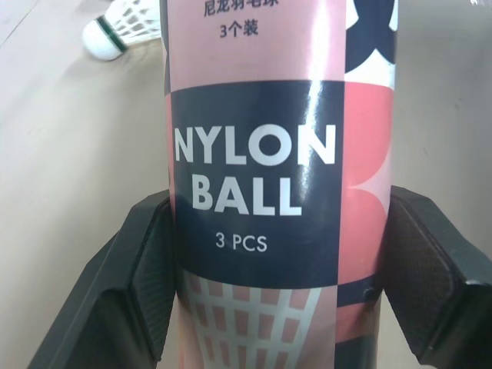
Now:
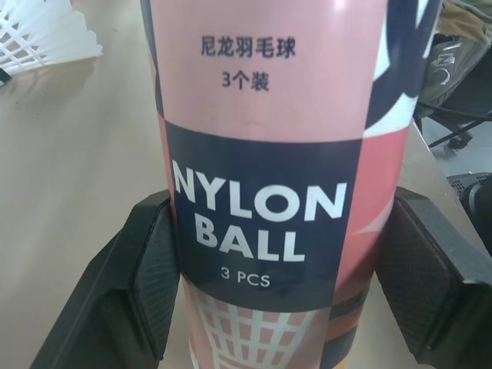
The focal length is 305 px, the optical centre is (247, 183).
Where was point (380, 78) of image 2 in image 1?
moved
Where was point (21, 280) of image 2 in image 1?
[111, 227]
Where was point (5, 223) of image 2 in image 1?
[106, 176]
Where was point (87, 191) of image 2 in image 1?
hidden
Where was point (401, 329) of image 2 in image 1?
on the gripper
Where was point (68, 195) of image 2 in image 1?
[157, 160]
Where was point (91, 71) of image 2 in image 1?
hidden
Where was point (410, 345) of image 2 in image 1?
on the gripper
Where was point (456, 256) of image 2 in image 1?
on the gripper
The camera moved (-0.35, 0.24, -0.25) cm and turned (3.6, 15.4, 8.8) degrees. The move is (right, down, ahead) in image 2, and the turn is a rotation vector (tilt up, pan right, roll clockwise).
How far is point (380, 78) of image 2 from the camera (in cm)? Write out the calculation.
In image 1: it moved, so can't triangulate
Depth by eye ≈ 5.3 cm
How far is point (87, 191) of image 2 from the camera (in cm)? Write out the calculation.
In image 1: hidden, so can't triangulate
Depth by eye ≈ 16.4 cm
